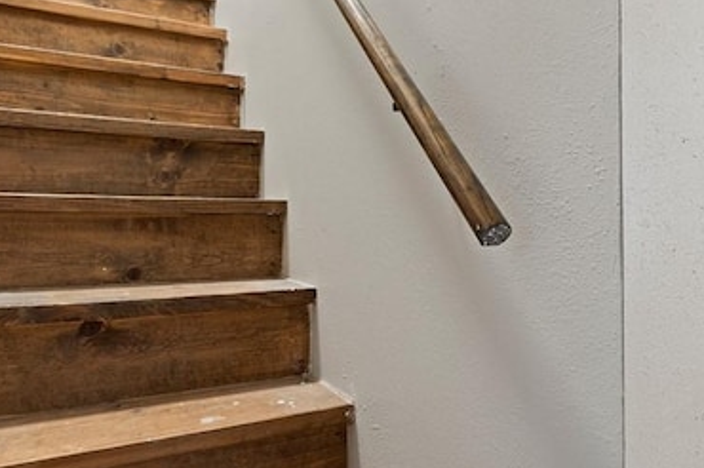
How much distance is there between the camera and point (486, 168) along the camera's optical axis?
75 centimetres

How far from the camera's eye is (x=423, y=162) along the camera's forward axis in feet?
3.01

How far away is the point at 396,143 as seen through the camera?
1002mm

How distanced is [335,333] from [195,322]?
0.95 feet

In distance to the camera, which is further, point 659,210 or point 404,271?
point 404,271

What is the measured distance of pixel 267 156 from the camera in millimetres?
1623

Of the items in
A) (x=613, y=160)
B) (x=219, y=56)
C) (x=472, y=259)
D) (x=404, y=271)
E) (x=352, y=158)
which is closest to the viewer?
(x=613, y=160)

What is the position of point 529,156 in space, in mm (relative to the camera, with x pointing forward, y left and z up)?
(678, -217, 93)

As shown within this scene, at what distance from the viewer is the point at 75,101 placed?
169cm

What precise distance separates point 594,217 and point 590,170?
51 mm

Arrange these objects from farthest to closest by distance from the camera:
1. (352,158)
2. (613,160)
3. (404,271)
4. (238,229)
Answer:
1. (238,229)
2. (352,158)
3. (404,271)
4. (613,160)

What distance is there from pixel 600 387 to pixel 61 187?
130 centimetres

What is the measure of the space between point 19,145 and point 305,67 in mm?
681

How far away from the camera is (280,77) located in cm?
155

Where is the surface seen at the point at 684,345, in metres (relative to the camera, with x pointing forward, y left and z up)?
(0.61, -0.37, -0.12)

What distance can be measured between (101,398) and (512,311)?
834 mm

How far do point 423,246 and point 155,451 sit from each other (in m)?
0.55

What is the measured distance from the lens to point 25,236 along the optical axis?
1257mm

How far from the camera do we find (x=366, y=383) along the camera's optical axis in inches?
43.4

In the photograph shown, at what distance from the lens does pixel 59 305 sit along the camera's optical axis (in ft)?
3.56

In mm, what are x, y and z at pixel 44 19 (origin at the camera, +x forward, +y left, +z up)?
(1827, 917, 647)

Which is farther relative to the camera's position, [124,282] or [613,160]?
[124,282]

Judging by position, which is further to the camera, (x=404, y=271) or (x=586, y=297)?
(x=404, y=271)
